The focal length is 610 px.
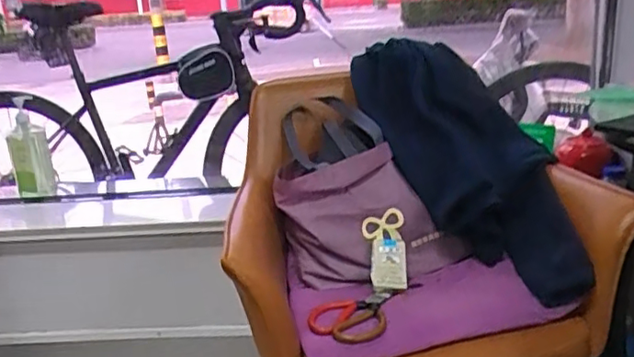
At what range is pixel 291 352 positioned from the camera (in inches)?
33.05

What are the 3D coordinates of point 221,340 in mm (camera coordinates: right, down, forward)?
(-232, 395, 1478)

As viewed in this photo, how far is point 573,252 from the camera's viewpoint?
891 millimetres

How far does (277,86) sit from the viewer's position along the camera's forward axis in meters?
1.11

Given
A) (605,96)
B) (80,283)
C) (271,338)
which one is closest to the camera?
(271,338)

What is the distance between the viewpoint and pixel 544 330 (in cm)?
86.3

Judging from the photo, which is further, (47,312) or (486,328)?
(47,312)

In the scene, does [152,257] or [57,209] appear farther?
[57,209]

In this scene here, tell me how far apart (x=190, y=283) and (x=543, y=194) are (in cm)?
84.7

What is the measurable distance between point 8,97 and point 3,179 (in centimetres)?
34.7

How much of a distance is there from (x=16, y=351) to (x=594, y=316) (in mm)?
1359

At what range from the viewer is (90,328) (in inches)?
59.73

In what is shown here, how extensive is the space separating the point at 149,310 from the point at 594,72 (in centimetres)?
122.8

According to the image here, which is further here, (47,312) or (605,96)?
(47,312)

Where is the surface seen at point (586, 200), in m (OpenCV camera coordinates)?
(0.416, 0.033, 0.935)

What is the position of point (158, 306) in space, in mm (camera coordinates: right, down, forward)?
(-387, 313, 1479)

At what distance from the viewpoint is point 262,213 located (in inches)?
42.37

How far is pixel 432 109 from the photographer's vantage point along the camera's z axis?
42.17 inches

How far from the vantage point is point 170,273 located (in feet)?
4.73

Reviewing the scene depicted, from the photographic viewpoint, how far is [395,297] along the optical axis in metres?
0.95

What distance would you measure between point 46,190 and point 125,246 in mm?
317

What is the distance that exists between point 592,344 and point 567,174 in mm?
274

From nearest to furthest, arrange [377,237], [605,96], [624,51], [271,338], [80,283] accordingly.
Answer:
1. [271,338]
2. [377,237]
3. [605,96]
4. [624,51]
5. [80,283]
